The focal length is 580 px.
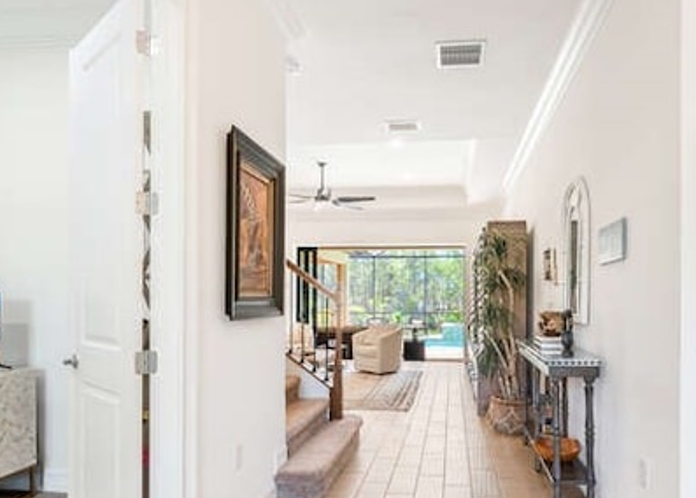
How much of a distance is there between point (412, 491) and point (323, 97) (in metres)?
3.13

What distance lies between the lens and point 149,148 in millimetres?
2280

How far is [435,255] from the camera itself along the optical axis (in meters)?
13.1

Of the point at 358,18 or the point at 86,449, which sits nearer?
the point at 86,449

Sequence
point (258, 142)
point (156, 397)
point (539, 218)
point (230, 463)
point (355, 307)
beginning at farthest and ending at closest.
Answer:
point (355, 307)
point (539, 218)
point (258, 142)
point (230, 463)
point (156, 397)

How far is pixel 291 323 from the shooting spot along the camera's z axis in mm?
10139

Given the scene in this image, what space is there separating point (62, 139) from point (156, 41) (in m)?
1.70

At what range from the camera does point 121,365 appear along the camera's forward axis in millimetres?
2232

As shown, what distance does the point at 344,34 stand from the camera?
3.81m

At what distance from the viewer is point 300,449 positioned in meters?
3.82

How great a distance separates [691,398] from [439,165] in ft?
21.4

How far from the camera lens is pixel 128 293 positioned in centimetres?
224

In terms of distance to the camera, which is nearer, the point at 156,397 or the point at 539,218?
the point at 156,397

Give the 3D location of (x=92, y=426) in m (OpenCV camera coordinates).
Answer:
(-1.09, 0.76, 2.45)

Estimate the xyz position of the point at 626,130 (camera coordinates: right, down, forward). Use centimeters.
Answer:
(132, -56, 281)

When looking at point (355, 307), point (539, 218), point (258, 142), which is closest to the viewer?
point (258, 142)

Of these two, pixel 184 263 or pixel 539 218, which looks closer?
pixel 184 263

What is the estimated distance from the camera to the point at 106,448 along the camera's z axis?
2.33 meters

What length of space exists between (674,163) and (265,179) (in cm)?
191

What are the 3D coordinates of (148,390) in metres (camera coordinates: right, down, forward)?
(-0.76, 0.54, 2.19)

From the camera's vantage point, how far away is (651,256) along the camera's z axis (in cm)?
242

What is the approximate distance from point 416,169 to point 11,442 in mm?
6493

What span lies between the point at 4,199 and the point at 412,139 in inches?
148
